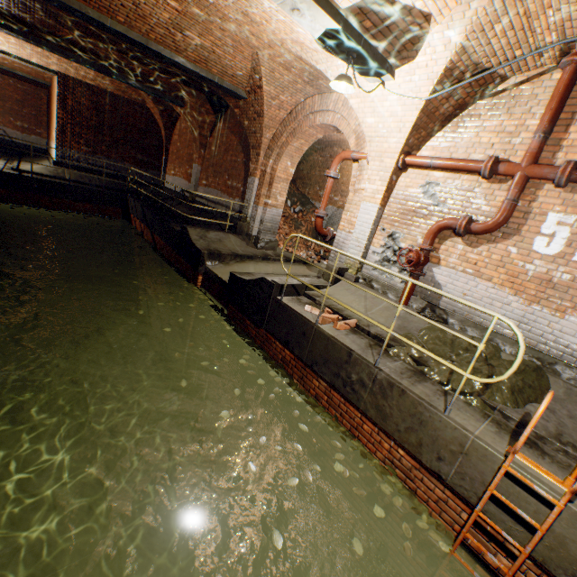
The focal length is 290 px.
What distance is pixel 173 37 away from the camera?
6.50 meters

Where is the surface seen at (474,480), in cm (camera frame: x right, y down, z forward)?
(201, 208, 311)

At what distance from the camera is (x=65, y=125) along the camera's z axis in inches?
533

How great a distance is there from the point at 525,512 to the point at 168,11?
9.48 metres

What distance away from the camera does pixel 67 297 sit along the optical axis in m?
13.2

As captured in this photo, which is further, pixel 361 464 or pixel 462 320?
pixel 462 320

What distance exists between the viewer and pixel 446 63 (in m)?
4.38

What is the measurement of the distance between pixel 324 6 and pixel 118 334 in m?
11.8

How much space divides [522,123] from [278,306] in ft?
16.6

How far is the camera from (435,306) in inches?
218

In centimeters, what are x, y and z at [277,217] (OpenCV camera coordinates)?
(-39, -248, 1011)

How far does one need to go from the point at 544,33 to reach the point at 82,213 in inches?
634

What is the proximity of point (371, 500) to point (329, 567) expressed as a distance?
1.70 metres

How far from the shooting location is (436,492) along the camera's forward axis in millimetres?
3465

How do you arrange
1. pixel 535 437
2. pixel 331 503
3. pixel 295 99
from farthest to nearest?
pixel 295 99 → pixel 331 503 → pixel 535 437

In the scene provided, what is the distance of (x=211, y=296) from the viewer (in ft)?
26.9

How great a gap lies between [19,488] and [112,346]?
5130 millimetres

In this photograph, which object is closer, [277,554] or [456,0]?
[456,0]

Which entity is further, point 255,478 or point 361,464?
point 255,478

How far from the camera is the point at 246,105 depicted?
29.1ft

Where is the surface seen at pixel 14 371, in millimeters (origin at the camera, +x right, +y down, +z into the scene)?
(-8603, 2622, 9070)

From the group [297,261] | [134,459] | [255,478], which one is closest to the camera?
[255,478]

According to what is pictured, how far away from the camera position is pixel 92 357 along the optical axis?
1016 cm
